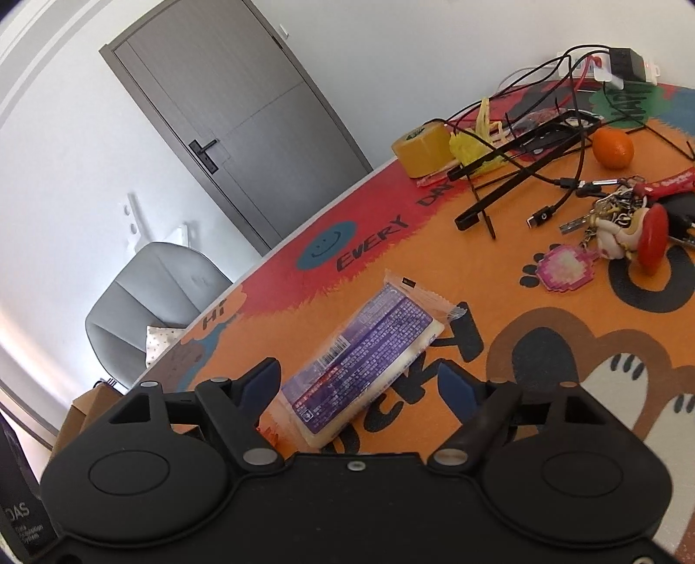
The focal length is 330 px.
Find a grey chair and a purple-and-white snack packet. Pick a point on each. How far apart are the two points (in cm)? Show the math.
Grey chair: pixel (152, 304), depth: about 86.2 cm
Purple-and-white snack packet: pixel (365, 356), depth: about 19.7 cm
Gap across the image: about 63.8 cm
Depth gap = 86.2 - 19.7 = 66.5 cm
Total distance = sqrt(gap across the image^2 + depth gap^2) = sqrt(63.8^2 + 66.5^2) = 92.2 cm
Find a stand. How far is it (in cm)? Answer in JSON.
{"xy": [521, 174], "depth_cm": 27.0}
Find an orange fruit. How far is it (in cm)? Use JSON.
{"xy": [613, 148], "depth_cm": 19.7}
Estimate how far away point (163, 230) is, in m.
1.67
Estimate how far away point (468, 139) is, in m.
0.33
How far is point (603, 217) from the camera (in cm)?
16.5
